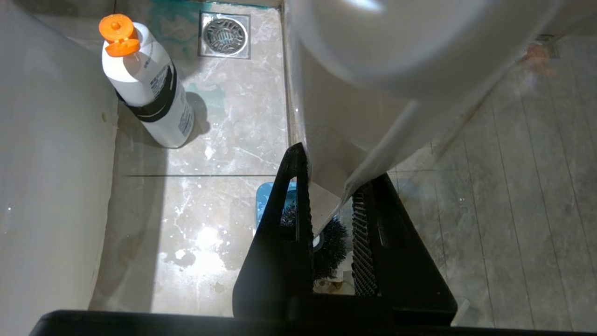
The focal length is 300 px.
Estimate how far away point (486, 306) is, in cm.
54.7
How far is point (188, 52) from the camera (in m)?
0.580
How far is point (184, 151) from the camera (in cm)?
53.9
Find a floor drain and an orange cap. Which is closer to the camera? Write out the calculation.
Floor drain: at (224, 34), depth: about 60.2 cm
Orange cap: at (117, 29), depth: about 29.1 cm
Depths: 29.1 < 60.2
Closer: orange cap
